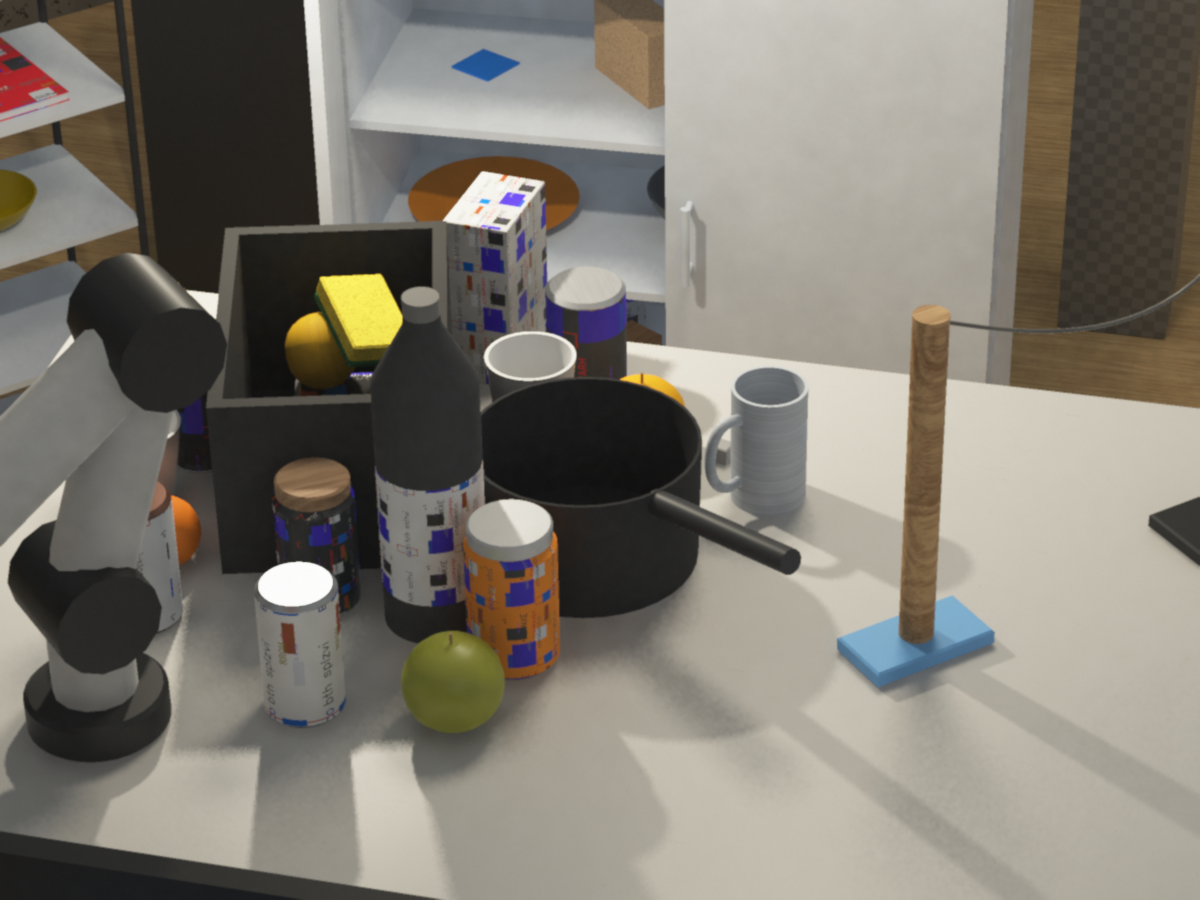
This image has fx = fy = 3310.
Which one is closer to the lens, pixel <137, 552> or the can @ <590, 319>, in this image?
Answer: I'd say pixel <137, 552>.
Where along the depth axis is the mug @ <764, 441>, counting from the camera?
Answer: 2.9 m or so.
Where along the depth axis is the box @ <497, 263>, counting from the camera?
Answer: It's about 3.0 m away.
